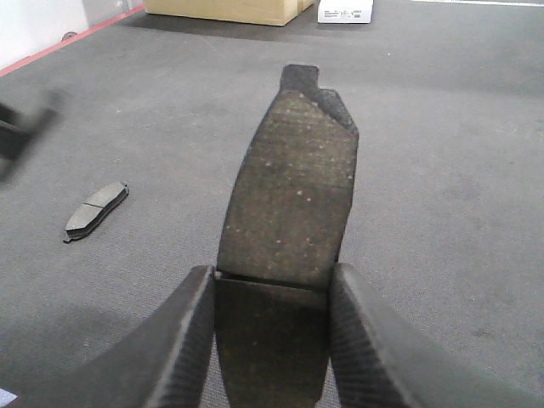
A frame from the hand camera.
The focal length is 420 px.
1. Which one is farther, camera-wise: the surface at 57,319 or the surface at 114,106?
the surface at 114,106
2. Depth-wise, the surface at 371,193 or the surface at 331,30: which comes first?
the surface at 371,193
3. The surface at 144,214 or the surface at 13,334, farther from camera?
the surface at 144,214
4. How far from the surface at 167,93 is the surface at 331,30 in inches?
19.7 inches
